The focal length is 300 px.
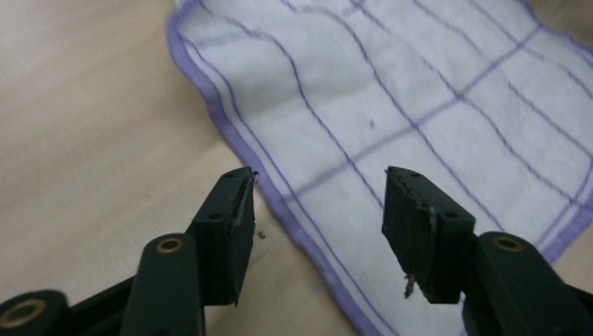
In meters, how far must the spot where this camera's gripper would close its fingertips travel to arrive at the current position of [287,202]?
0.021

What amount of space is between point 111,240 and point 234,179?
5.4 cm

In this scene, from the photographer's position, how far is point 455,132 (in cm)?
16.6

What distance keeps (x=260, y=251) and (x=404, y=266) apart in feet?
0.179

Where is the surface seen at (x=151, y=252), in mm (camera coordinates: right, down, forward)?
(-31, 18, 65)

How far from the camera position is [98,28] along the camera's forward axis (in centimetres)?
14.8

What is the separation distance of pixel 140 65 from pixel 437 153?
0.153 meters

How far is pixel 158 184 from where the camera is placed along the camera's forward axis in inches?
4.74

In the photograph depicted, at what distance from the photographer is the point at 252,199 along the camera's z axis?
95 mm

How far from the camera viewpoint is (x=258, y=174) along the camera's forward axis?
13.1 cm

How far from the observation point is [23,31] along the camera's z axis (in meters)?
0.138

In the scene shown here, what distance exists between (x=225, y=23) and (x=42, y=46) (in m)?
0.086

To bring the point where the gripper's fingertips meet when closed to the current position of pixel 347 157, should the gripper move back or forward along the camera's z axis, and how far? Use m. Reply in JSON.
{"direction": "forward", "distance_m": 0.031}

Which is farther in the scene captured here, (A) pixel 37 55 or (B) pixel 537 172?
(B) pixel 537 172

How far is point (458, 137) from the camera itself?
16.4 cm

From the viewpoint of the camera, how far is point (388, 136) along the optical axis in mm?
155

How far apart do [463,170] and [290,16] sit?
13.0 centimetres

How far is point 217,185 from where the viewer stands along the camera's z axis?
0.088 meters

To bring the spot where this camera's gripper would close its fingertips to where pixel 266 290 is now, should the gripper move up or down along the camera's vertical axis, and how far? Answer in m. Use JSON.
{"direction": "down", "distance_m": 0.037}

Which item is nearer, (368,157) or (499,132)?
(368,157)

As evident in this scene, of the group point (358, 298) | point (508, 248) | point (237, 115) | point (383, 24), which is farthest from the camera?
point (383, 24)

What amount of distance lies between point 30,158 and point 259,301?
10.2cm

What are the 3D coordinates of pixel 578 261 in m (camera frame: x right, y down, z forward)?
(0.136, 0.045, 0.145)

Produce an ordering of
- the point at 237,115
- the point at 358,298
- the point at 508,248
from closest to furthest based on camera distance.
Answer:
the point at 508,248 → the point at 358,298 → the point at 237,115

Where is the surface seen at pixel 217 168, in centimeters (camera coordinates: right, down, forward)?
(-3.3, 0.0, 12.8)

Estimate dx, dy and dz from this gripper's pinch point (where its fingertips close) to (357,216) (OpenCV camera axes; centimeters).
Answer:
(1.7, 1.3, 1.8)

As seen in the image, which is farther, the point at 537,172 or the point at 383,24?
the point at 383,24
